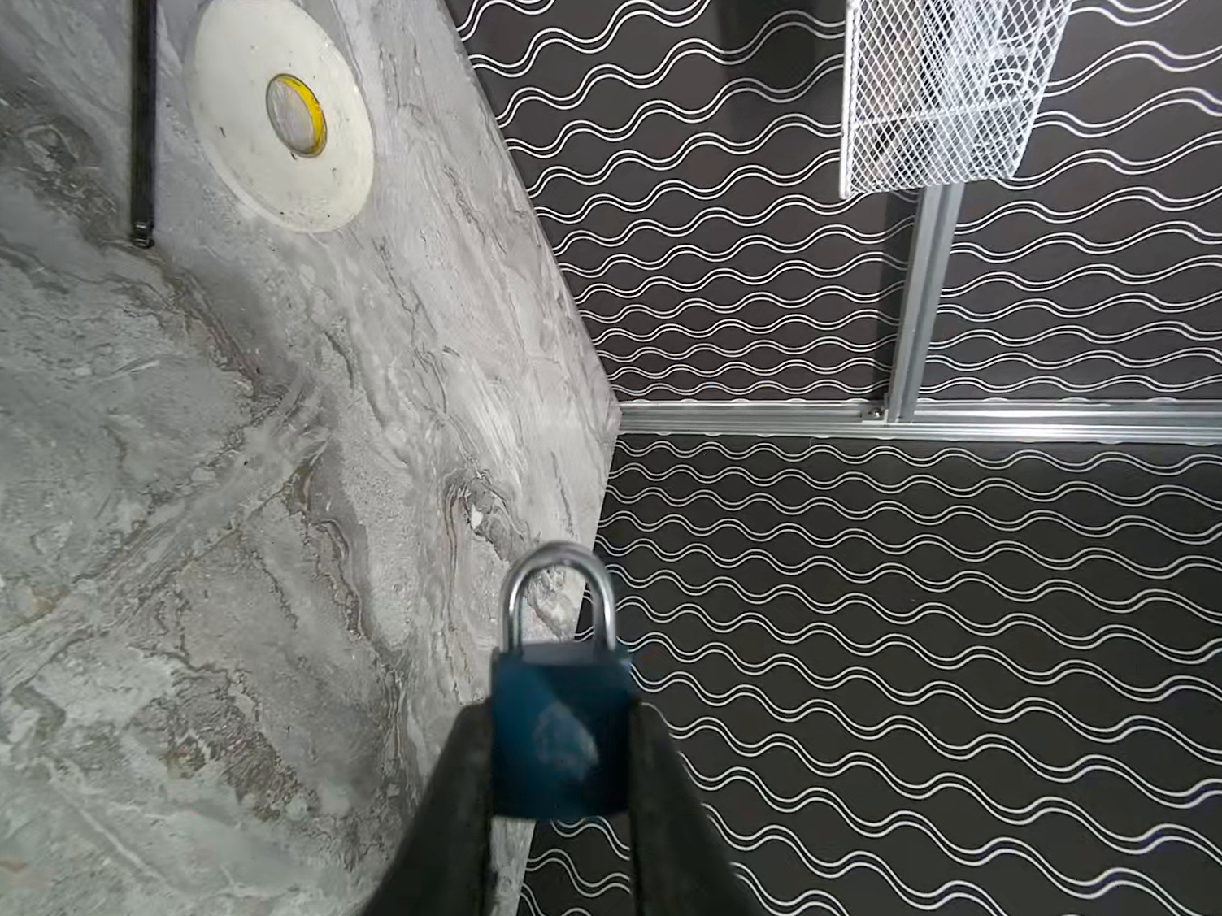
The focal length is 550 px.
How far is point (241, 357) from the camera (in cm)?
30.0
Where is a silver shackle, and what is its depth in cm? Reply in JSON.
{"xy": [558, 553], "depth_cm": 9.4}
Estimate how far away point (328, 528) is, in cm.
35.4
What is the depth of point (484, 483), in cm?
51.9
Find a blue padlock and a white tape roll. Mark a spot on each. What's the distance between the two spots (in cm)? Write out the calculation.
Blue padlock: pixel (563, 688), depth ≈ 8.8 cm
White tape roll: pixel (260, 42), depth ≈ 29.7 cm
Offset in the image plane ≈ 28.4 cm
Depth offset = 29.7 − 8.8 = 20.9 cm
Distance = √(offset in the image plane² + depth offset²) = √(28.4² + 20.9²) = 35.3 cm
